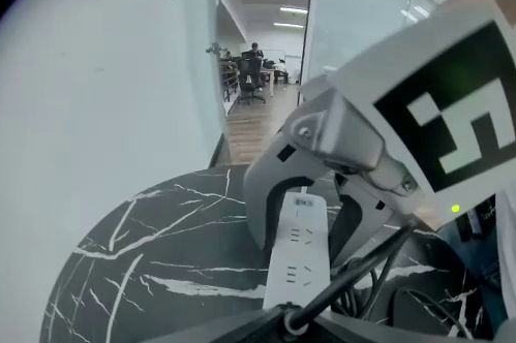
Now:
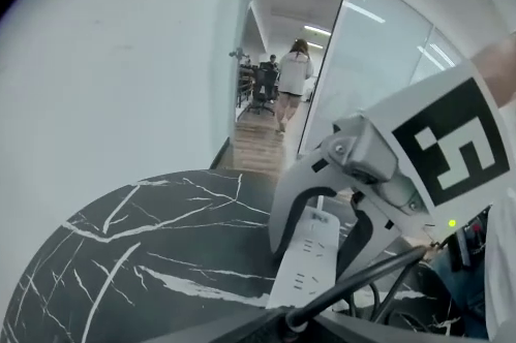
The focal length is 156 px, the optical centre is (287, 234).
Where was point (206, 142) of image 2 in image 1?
[200, 142]
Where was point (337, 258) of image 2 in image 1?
[328, 242]
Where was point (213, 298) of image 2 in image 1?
[211, 295]
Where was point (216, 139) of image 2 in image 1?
[210, 137]
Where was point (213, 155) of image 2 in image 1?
[210, 153]
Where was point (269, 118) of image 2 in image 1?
[260, 106]
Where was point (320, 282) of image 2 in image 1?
[313, 271]
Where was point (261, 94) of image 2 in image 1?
[248, 84]
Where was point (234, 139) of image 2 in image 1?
[228, 134]
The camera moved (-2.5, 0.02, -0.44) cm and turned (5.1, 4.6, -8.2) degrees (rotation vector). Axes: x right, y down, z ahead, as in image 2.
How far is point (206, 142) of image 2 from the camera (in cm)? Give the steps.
In image 1: (200, 142)
Lens distortion: too large to triangulate
Depth by eye ~ 107.4 cm
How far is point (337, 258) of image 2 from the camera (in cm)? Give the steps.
In image 1: (328, 242)
Lens distortion: small
Without the rotation = (328, 242) rotated by (-5.1, -4.6, 8.2) degrees = (313, 261)
Shift in x = 313 - 337 = -24 px
Pixels from centre = 313 - 287 = 26 px
Depth = (focal length * move right - pixels from centre * move ahead) / shift = (156 * (-2.5) - 26 * (-0.44)) / (-24) = (-390 - (-11.44)) / (-24) = -378.56 / (-24) = 15.8 cm
